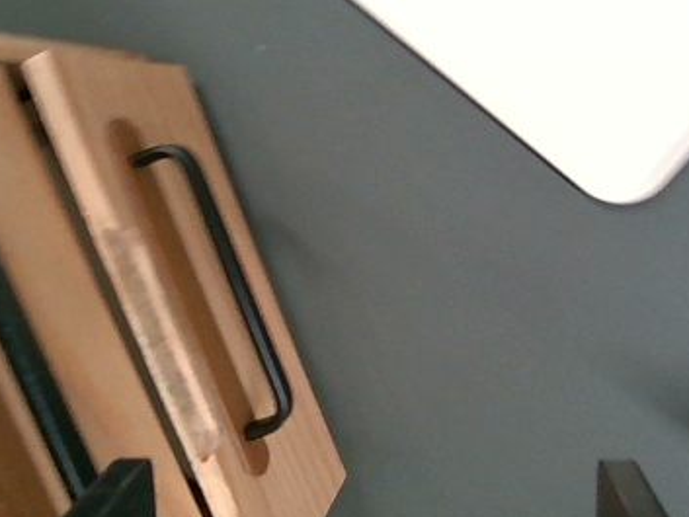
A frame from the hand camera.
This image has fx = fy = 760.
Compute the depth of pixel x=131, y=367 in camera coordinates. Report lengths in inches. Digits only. 15.3
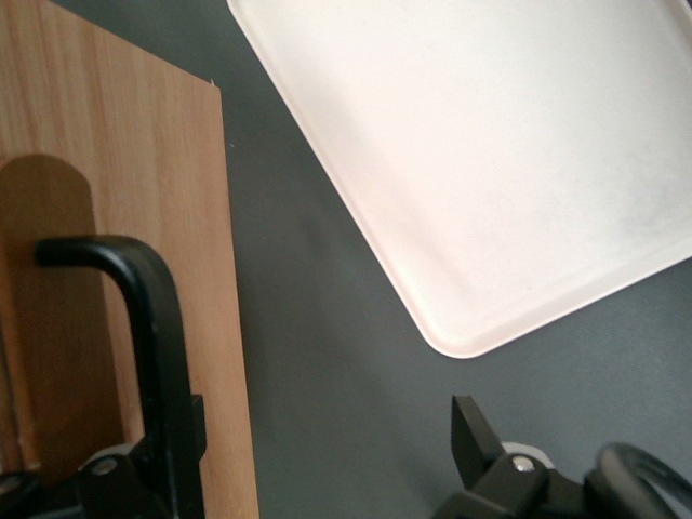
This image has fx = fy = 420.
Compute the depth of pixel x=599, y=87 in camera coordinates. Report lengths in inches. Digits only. 11.8
